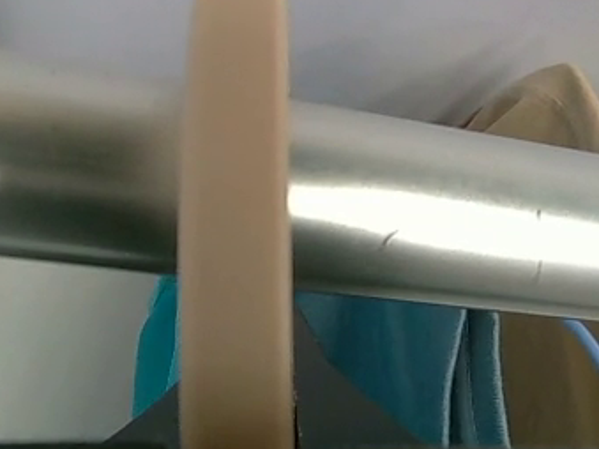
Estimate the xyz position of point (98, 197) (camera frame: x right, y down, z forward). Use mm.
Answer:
(-26, -3, 87)

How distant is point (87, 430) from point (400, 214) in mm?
502

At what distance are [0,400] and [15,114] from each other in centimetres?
50.5

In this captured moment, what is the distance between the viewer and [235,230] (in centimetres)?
6.1

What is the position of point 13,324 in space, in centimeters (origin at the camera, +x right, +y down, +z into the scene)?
(-23.5, 8.2, 55.5)

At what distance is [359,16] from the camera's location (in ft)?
1.337

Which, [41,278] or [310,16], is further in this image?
[41,278]

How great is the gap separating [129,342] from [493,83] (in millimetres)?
355

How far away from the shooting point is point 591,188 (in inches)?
4.11

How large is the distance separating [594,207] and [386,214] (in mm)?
33

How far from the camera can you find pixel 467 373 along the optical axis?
0.260 meters

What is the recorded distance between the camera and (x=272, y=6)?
7.1 cm

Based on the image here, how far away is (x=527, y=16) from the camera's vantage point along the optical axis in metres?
0.381

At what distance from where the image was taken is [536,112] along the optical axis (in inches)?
13.88

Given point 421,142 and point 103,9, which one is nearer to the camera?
point 421,142

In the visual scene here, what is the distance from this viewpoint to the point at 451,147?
0.101 meters

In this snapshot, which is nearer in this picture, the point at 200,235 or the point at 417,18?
the point at 200,235
